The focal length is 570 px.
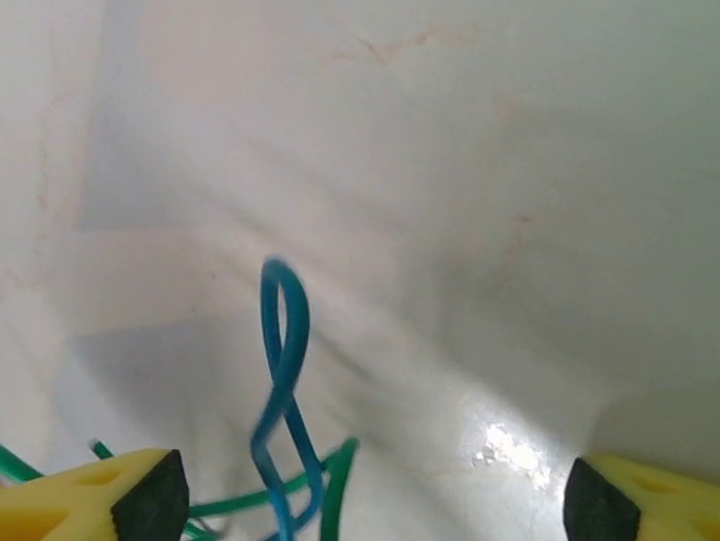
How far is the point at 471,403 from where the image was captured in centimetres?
10.9

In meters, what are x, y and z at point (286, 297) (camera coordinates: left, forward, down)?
(0.018, 0.141, 0.007)

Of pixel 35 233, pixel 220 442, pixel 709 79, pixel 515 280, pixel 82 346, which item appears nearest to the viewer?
pixel 709 79

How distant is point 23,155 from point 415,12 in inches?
9.18

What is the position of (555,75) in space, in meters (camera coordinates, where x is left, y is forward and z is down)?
(-0.032, 0.093, -0.032)

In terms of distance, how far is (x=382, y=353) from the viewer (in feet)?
0.404

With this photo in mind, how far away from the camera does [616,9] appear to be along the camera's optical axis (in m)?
0.086

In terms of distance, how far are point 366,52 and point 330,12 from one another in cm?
1.5

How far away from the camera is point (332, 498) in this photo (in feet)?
0.440

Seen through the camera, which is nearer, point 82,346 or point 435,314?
point 435,314

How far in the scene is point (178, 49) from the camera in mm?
170

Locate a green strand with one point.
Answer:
[332, 537]

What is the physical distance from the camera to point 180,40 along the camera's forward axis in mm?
169

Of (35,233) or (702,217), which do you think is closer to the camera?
(702,217)

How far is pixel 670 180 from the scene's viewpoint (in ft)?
0.269

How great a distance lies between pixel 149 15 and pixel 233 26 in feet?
0.154

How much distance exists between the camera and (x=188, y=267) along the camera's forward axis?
0.575ft

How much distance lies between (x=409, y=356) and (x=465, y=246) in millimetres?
27
